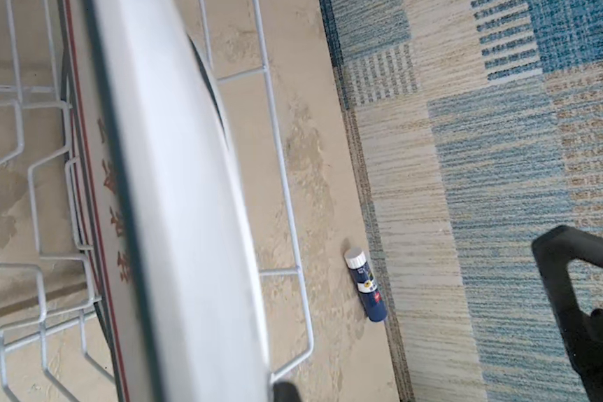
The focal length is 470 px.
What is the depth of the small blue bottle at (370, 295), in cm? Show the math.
Actual size ≈ 10.1 cm
Edge pixels: (352, 249), (380, 321)
Size in pixels = sqrt((380 - 352)^2 + (321 - 249)^2) = 77 px
Depth = focal length * actual size / size in pixels = 470 * 10.1 / 77 = 61.6 cm
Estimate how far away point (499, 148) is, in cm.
59.8
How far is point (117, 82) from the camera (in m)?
0.06
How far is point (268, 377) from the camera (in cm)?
7.1
